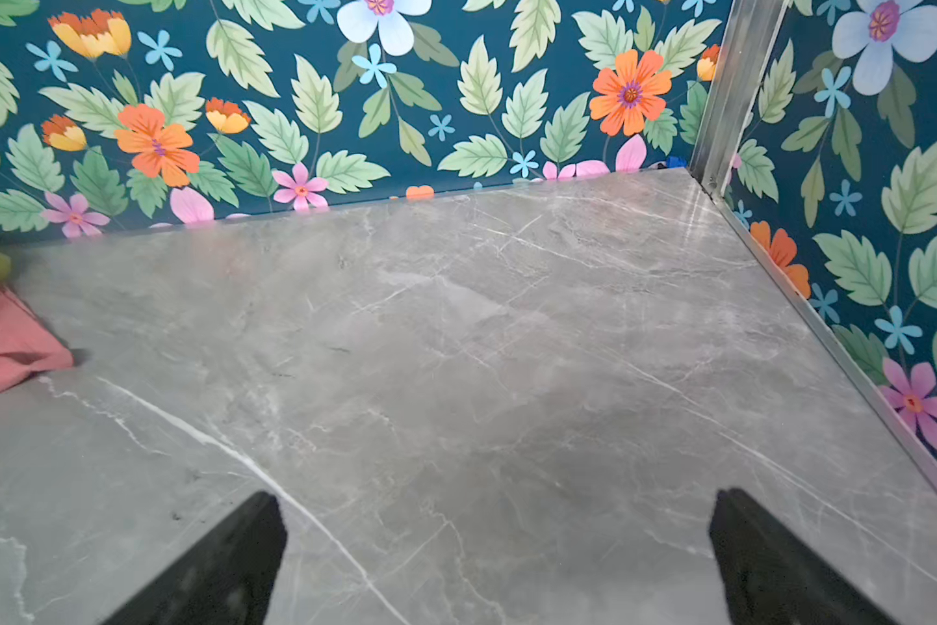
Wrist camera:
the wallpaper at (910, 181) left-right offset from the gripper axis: right by 0.294m
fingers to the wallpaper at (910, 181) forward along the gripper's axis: 0.232m
